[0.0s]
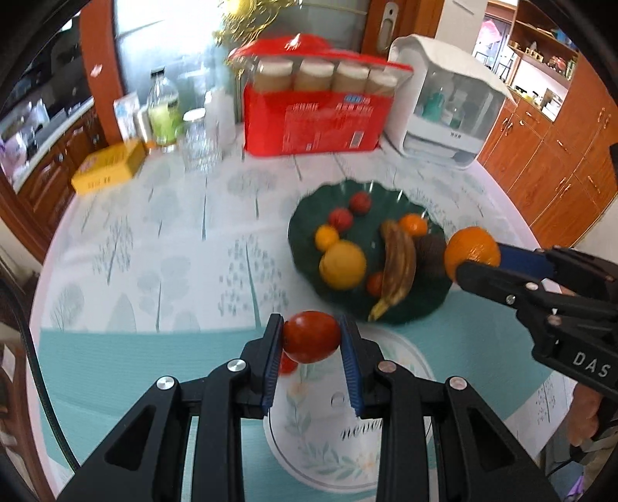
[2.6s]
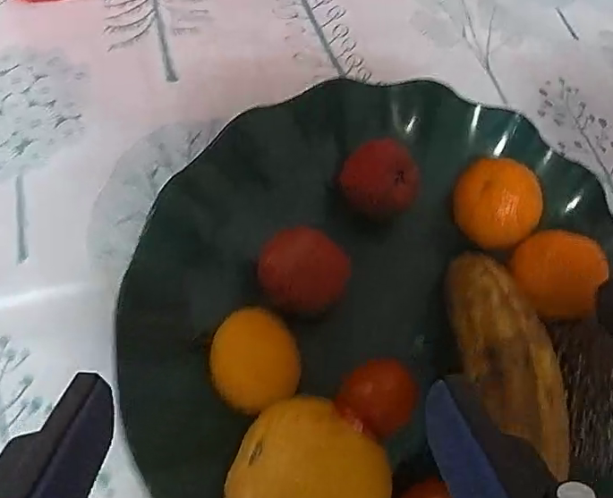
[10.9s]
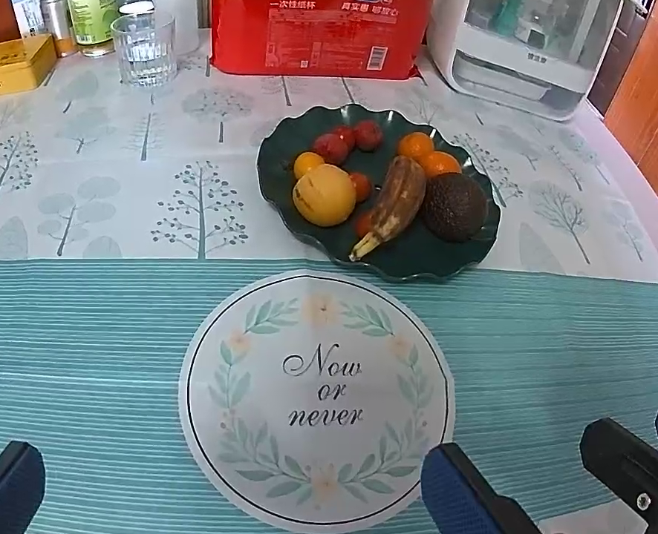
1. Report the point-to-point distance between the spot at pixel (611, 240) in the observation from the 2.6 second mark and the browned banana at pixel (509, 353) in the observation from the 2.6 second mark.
4.4 in.
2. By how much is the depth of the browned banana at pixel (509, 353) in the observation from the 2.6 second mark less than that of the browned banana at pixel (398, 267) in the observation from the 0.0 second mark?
2.6 in.
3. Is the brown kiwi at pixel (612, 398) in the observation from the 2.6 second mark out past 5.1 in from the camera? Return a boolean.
True
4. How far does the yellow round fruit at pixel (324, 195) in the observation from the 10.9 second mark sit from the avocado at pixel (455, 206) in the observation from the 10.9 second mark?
4.6 in.
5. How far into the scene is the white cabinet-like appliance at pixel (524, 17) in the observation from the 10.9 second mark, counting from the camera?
21.8 in.
